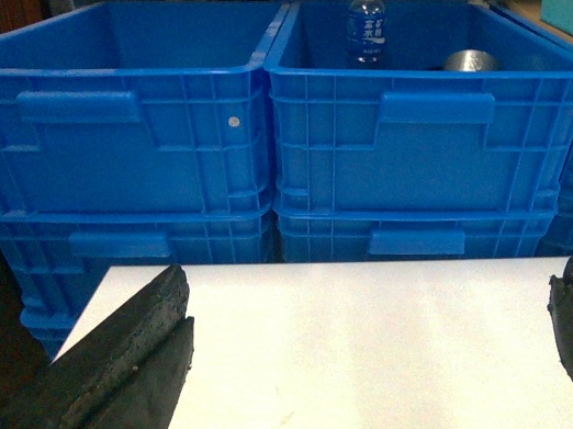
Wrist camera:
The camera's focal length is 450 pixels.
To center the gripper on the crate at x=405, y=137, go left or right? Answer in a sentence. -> To grasp the crate at x=405, y=137, the jaws have to slide right.
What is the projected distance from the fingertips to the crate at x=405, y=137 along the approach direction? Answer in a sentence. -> The fingertips would draw level with the crate at x=405, y=137 after a forward move of 32.0 cm.
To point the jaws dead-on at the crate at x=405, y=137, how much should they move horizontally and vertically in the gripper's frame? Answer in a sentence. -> To center the crate at x=405, y=137 on the tool axis, the gripper moves 6.1 cm right and 11.3 cm down.
